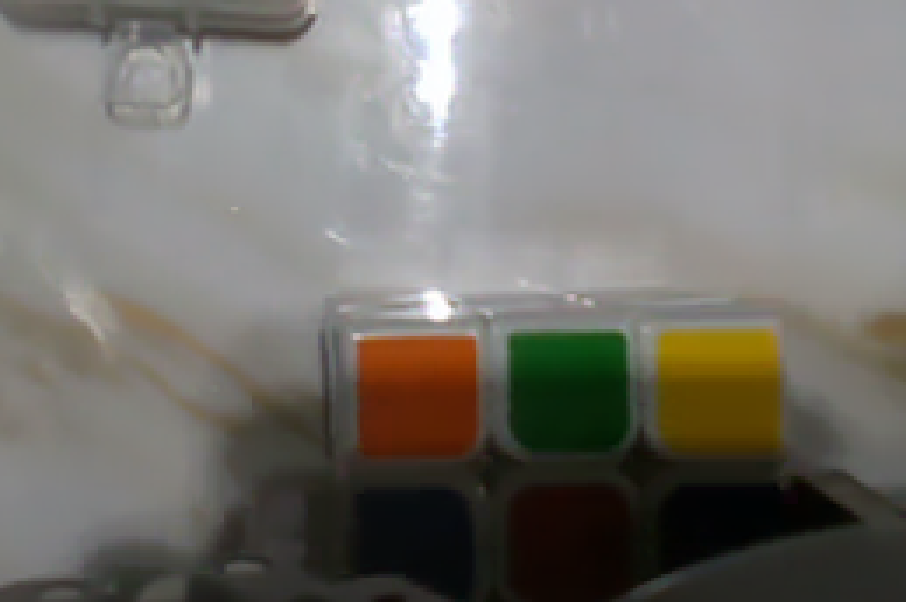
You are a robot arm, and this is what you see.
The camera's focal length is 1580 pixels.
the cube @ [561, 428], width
1.3 cm.
